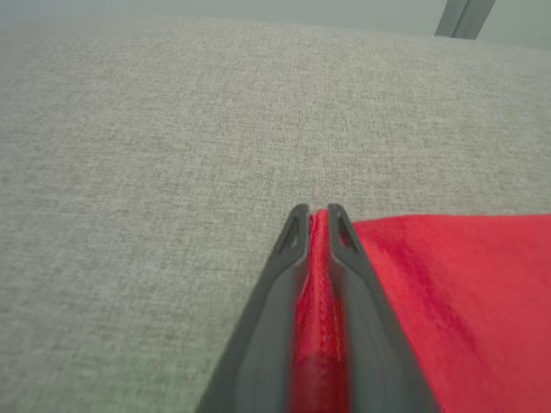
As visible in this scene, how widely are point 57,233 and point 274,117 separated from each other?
0.093 m

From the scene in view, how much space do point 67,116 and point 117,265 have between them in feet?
0.293

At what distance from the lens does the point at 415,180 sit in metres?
0.104

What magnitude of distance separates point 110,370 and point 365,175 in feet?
0.331

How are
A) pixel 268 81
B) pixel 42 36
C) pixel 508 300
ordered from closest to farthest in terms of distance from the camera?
1. pixel 508 300
2. pixel 268 81
3. pixel 42 36

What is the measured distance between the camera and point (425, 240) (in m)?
0.090

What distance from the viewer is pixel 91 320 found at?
0.281 ft

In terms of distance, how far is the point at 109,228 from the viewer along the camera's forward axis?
0.102 m

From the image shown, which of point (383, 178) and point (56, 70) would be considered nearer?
point (383, 178)

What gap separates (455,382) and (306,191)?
0.073m

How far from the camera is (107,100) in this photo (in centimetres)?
14.3

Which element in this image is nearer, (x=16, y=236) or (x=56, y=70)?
(x=16, y=236)

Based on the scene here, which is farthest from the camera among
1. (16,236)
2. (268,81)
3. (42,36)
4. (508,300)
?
(42,36)

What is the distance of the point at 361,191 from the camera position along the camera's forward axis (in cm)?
10.3

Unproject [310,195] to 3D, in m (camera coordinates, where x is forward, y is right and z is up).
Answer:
(0.103, 0.013, 0.004)

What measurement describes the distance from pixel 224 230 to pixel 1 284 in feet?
0.232

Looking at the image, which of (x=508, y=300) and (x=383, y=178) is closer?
(x=508, y=300)

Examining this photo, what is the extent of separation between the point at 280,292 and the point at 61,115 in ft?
0.457

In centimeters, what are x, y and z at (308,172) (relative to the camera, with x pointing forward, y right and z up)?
(10.9, 1.3, 1.4)

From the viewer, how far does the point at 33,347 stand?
0.083 metres

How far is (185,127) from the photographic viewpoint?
128mm

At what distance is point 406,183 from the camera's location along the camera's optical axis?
4.08 inches

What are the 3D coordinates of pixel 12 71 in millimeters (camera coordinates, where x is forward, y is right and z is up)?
(169, -152, 78)
